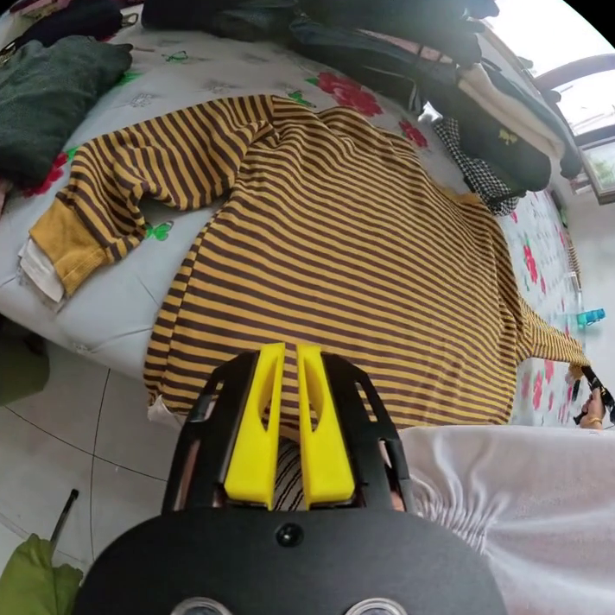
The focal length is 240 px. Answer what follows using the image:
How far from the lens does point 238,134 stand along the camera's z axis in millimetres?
216

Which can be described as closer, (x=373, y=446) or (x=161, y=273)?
(x=373, y=446)

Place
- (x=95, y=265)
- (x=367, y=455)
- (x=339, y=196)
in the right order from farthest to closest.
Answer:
(x=339, y=196) > (x=95, y=265) > (x=367, y=455)

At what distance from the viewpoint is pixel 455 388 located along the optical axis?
25.0 centimetres

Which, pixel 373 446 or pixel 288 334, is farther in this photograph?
pixel 288 334

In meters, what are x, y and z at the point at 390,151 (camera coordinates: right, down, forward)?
(0.121, -0.228, 0.307)

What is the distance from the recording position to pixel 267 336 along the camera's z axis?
197 mm

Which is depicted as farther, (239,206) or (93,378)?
(93,378)

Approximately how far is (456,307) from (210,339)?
0.293 metres

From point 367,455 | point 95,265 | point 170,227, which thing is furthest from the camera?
point 170,227

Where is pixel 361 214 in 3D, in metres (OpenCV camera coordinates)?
(0.062, -0.107, 0.268)

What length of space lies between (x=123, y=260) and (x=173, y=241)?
49 millimetres

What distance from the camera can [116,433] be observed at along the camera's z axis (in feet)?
2.208

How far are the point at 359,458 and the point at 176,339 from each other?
0.162m

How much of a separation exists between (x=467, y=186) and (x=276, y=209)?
461 millimetres

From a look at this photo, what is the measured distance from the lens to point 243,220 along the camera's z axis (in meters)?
0.208

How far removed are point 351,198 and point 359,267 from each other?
8.8 cm

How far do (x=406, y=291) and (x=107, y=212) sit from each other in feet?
1.006

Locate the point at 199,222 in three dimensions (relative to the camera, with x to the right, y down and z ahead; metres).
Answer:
(-0.102, -0.084, 0.215)

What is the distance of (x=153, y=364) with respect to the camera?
6.61 inches

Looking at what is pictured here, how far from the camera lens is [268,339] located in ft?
0.647

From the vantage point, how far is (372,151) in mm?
304

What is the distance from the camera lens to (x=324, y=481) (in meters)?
0.057
